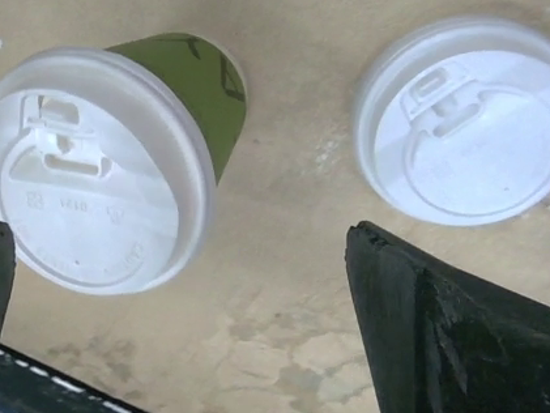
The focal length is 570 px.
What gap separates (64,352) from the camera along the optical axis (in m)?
0.392

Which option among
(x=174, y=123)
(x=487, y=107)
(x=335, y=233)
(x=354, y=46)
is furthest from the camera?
(x=335, y=233)

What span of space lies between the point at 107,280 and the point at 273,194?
124mm

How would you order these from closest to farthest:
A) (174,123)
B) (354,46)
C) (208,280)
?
(174,123), (354,46), (208,280)

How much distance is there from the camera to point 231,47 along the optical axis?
0.267m

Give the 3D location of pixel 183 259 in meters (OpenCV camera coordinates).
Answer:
(-0.031, 0.018, 0.188)

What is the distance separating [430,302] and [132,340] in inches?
11.84

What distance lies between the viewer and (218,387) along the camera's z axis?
372 millimetres

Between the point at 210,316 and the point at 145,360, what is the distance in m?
0.066

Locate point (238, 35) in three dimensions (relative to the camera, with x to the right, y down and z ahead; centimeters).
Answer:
(-1.8, -8.0, 26.4)

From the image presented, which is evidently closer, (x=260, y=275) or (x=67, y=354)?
(x=260, y=275)

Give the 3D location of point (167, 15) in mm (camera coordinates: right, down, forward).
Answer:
(-52, -92, 265)

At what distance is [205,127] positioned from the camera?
0.656 feet

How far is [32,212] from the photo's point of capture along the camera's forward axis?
0.608 feet

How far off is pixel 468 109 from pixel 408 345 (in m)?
0.145

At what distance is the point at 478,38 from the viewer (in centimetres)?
22.3

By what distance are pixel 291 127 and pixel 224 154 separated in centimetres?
5.6

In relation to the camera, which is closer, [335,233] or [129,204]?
[129,204]

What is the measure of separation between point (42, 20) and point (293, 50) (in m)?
0.133

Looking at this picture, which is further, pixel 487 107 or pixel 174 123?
pixel 487 107

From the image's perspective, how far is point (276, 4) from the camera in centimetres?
25.4

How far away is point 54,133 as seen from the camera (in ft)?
0.549

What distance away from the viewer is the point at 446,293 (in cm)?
10.1
